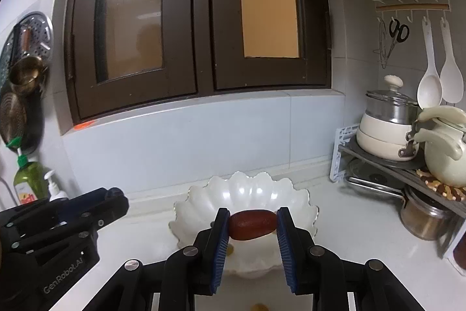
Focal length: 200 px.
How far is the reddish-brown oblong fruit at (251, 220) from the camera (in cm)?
12.0
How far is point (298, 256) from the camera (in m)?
0.076
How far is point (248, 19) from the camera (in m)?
0.428
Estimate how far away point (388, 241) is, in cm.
33.3
